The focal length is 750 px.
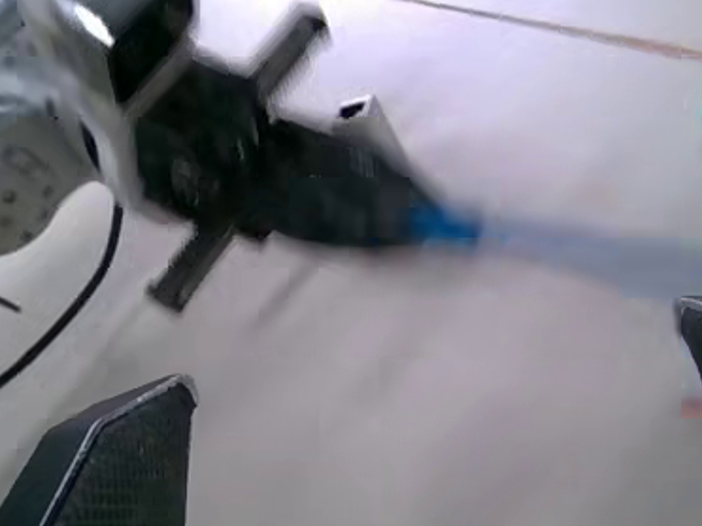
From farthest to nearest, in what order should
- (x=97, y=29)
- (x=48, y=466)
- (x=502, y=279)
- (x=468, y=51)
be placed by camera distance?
1. (x=468, y=51)
2. (x=502, y=279)
3. (x=97, y=29)
4. (x=48, y=466)

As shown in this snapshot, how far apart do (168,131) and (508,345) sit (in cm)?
12.6

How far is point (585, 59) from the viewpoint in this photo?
0.34 m

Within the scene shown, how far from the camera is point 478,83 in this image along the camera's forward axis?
14.25 inches

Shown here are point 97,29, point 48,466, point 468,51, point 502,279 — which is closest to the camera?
point 48,466

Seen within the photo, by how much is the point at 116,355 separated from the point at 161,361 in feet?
0.09

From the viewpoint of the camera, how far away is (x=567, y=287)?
0.25 meters

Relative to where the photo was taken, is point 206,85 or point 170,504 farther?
point 206,85

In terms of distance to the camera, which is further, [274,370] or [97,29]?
[274,370]

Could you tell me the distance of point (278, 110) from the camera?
0.807 feet

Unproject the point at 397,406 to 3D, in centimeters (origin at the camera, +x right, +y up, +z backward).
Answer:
(1.6, -4.8, -24.5)

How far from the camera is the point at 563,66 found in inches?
13.67

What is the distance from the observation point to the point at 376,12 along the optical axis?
46.2cm

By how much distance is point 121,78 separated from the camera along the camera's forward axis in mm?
202

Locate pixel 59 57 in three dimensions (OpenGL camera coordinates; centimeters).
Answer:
(-7.6, 5.3, -20.2)

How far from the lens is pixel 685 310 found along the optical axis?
10.0 centimetres

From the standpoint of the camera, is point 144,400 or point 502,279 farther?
point 502,279

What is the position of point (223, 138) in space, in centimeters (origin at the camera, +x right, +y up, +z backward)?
(-3.8, 3.8, -23.3)

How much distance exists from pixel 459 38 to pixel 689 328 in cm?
32.7

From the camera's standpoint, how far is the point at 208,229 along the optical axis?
0.24 m

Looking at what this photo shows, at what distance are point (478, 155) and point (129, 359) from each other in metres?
0.17

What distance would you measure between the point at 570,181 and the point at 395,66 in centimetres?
14.9

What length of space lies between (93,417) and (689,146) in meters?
0.26
